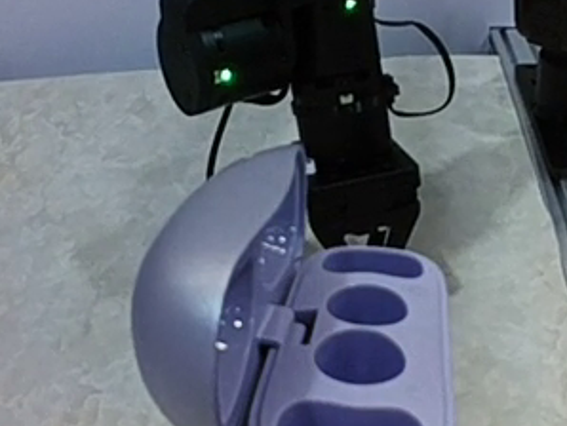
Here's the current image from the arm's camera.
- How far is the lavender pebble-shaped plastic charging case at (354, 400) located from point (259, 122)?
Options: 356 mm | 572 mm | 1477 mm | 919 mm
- 572 mm
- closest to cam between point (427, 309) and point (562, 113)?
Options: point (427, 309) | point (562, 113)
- point (427, 309)
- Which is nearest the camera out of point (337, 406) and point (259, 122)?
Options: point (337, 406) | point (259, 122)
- point (337, 406)
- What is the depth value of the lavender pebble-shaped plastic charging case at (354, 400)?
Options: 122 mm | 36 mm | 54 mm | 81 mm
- 81 mm
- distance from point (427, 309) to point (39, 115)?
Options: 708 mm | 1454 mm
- 708 mm
